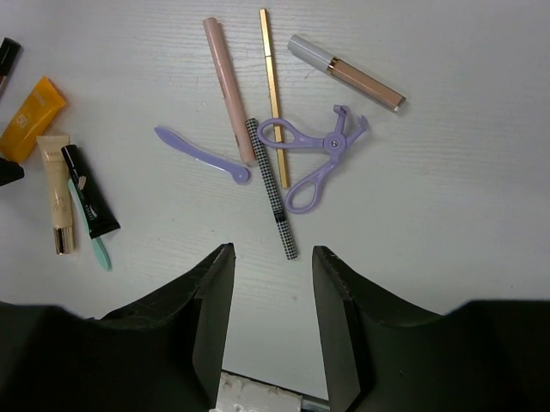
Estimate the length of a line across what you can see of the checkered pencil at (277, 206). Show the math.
Real size ≈ 12.8 cm
Edge pixels: (250, 118), (293, 258)
Size in the image = √((293 - 250)² + (258 - 118)²) = 146 px
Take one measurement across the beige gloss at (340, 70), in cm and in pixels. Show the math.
Real size ≈ 10.5 cm
Edge pixels: (288, 41), (401, 105)
Size in the image = √((401 - 288)² + (105 - 41)²) = 130 px
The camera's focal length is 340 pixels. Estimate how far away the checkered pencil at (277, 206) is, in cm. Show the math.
Distance from the camera = focal length · real size / size in the image = 340 · 12.8 / 146 = 29.8 cm
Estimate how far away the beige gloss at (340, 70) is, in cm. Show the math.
Distance from the camera = focal length · real size / size in the image = 340 · 10.5 / 130 = 27.5 cm
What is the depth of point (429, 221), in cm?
27.2
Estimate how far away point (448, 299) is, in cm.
27.5
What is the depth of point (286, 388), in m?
0.324
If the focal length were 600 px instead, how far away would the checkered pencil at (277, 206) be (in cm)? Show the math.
Distance from the camera = focal length · real size / size in the image = 600 · 12.8 / 146 = 52.6 cm
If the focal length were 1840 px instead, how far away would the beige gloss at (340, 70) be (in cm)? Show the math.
Distance from the camera = focal length · real size / size in the image = 1840 · 10.5 / 130 = 148.6 cm
